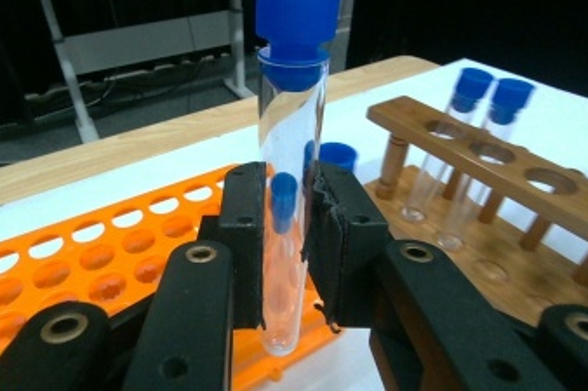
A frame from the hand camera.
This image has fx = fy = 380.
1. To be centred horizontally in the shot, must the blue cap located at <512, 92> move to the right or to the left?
left
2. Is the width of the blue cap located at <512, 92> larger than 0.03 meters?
no
